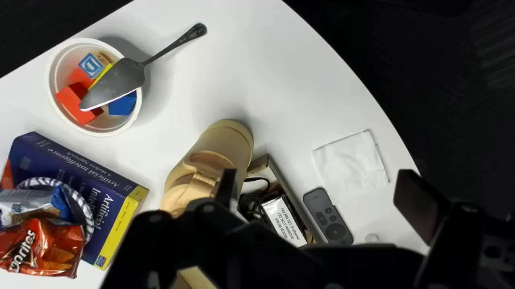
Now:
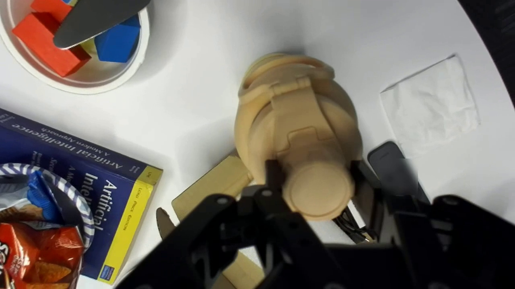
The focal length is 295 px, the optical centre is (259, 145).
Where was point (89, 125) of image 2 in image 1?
[100, 152]
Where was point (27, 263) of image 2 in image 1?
[46, 247]
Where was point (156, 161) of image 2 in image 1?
[144, 183]
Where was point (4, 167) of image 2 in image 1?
[39, 179]
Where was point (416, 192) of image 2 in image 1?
[341, 228]
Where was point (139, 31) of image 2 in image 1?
[136, 99]
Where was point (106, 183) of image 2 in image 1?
[106, 196]
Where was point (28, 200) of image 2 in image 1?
[51, 204]
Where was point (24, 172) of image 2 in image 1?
[51, 184]
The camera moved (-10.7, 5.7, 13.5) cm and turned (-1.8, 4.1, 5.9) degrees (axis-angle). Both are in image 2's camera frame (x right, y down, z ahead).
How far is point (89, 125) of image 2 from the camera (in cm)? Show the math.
Match in image 1: (100, 152)
Lens distortion: small
Without the rotation = (100, 152) rotated by (1.8, -4.1, -5.9) degrees = (73, 161)
Disparity in y = 161 − 125 = 36 px
Pixels from centre = 161 − 145 = 16 px
Depth = (focal length × move down − pixels from centre × move ahead) ÷ disparity = (295 × 5.7 − 16 × 13.5) ÷ 36 = (1681.5 − 216) ÷ 36 = 1465.5 ÷ 36 = 40.7 cm
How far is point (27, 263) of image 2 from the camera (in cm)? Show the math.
Match in image 1: (46, 247)
Lens distortion: small
Without the rotation = (46, 247) rotated by (1.8, -4.1, -5.9) degrees = (27, 265)
Disparity in y = 265 − 263 = 2 px, too small to triangulate
Depth by eye ≈ 32.0 cm
